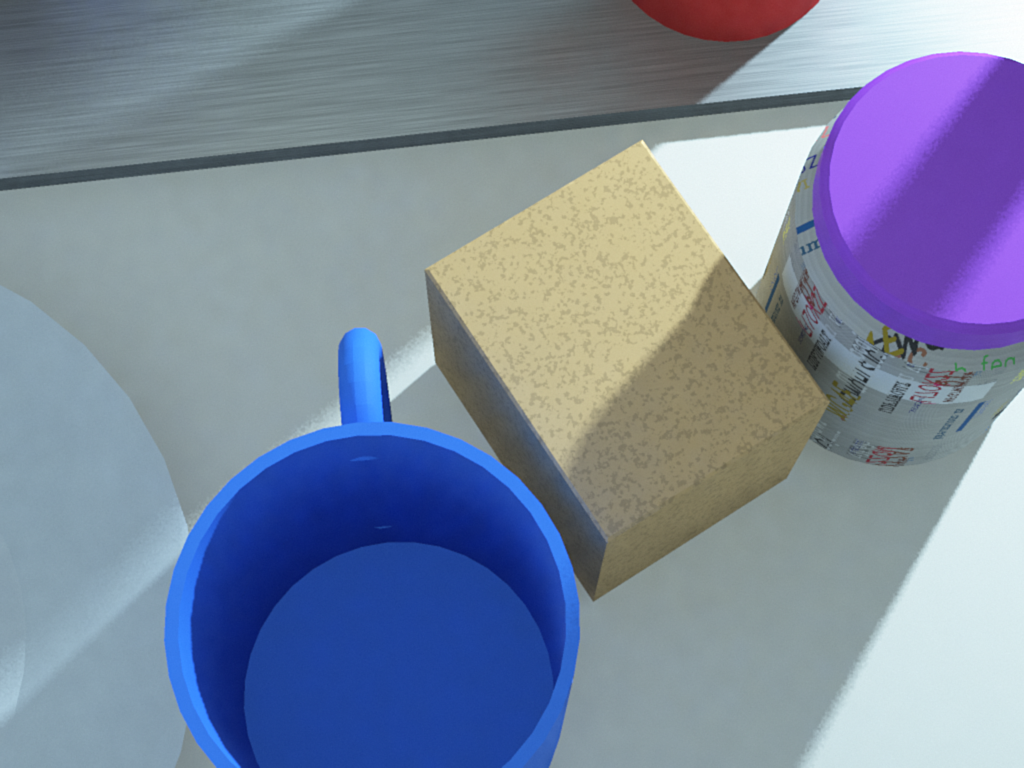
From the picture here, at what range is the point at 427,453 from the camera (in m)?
0.441

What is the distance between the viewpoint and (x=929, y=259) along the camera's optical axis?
1.458ft

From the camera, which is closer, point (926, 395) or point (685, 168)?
point (926, 395)

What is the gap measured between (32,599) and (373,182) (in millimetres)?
153

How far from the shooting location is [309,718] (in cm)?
52.3

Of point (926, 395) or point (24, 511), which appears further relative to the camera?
point (24, 511)

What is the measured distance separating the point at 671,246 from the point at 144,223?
0.169 metres

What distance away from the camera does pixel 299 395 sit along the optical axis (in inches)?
21.79

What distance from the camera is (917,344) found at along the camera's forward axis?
0.456m

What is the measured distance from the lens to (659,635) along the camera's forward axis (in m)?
0.534

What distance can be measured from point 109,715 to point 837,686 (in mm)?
195

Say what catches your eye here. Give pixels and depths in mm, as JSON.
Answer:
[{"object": "mug", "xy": [373, 601], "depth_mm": 532}, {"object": "box", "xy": [620, 367], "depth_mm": 475}]

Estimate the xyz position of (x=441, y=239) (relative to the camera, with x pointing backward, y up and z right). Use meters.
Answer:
(-0.567, 0.042, -0.020)

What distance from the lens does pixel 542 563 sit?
452 millimetres

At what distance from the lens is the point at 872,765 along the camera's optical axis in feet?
1.719

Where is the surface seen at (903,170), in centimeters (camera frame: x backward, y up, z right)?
(-45.1, 4.9, 9.0)

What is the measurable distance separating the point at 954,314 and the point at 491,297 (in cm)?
11.2
